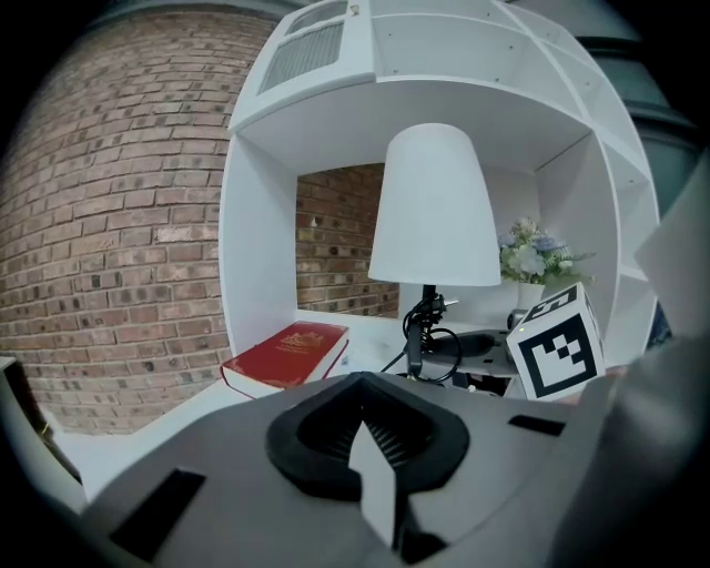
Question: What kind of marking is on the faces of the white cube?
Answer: The cube has black-and-white square markers on its faces, like printed tracking codes.

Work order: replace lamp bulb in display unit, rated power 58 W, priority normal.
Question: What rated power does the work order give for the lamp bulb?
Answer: The work order gives a rated power of 58 W.

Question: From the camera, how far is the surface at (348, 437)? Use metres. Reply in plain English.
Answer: The range from the camera to the surface at (348, 437) is 0.084 m.

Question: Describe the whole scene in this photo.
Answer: A wide-angle camera looks over a gripper toward a white shelving unit set against a brick wall. A red book, a lamp with a white shade, a vase of flowers and a cube with black-and-white markers sit in the unit's open space.

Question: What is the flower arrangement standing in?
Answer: The flowers are standing in a white vase.

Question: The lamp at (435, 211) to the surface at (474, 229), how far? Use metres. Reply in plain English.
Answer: Between the lamp at (435, 211) and the surface at (474, 229), the distance is 0.038 m.

